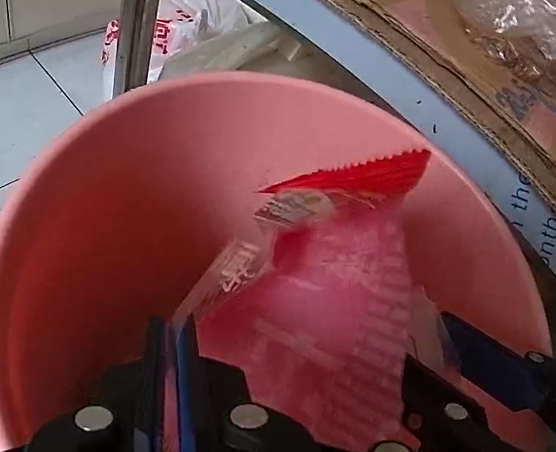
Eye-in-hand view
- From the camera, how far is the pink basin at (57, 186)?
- Approx. 0.144 m
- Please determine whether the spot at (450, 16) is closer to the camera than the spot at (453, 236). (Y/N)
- N
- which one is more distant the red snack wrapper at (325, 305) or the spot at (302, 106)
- The spot at (302, 106)
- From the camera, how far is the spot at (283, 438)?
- Approx. 0.075 m
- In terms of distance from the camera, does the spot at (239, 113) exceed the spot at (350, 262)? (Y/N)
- Y
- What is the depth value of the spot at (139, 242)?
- Approx. 0.219 m
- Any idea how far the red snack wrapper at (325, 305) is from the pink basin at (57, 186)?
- Approx. 0.098 m
